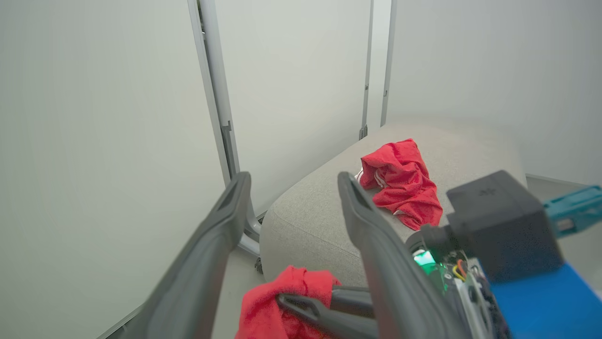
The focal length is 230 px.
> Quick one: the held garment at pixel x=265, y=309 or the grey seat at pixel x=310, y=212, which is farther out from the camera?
Of the pair the grey seat at pixel x=310, y=212 and the held garment at pixel x=265, y=309, the one farther out is the grey seat.
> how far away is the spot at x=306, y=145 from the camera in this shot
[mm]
The spot at x=306, y=145 sits 1129 millimetres from the camera.
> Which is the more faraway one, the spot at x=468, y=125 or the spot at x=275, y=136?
Between the spot at x=468, y=125 and the spot at x=275, y=136, the more distant from the lens is the spot at x=468, y=125.
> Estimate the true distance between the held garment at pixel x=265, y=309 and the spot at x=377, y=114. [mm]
The 3D distance between the held garment at pixel x=265, y=309 and the spot at x=377, y=114 comes to 1472 millimetres.
